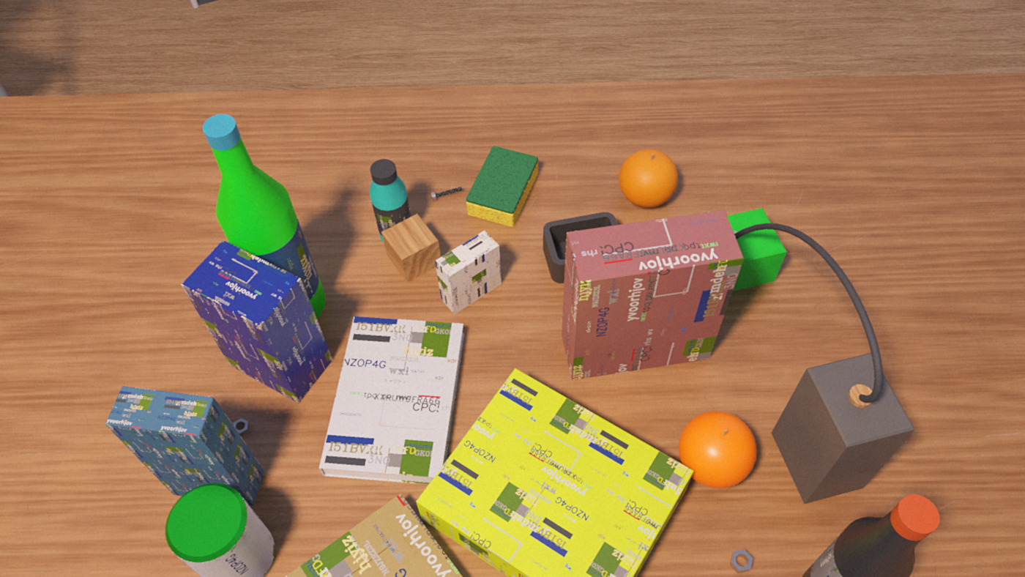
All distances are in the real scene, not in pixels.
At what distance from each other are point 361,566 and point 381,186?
0.424 m

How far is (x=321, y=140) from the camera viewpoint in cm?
119.2

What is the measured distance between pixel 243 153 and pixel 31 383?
418 mm

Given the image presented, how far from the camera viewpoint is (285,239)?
0.899m

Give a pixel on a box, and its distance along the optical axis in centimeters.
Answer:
(260, 319), 83.1 centimeters

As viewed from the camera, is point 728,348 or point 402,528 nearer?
point 402,528

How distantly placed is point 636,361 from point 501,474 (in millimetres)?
210

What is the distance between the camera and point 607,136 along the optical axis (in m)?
1.186

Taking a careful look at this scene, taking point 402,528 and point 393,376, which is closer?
point 402,528

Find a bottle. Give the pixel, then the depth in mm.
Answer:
[388,195], 1009 mm

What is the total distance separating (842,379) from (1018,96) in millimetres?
680

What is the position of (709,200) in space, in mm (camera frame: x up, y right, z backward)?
(115, 258, -1119)

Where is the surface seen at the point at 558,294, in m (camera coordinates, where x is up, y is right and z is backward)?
(-0.008, 0.056, -1.042)

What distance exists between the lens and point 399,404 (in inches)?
36.96

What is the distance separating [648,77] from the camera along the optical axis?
2259 mm

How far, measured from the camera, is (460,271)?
970 millimetres

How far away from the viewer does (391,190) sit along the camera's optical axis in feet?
3.304

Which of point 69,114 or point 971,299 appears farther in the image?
point 69,114

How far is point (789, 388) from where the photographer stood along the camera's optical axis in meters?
0.965
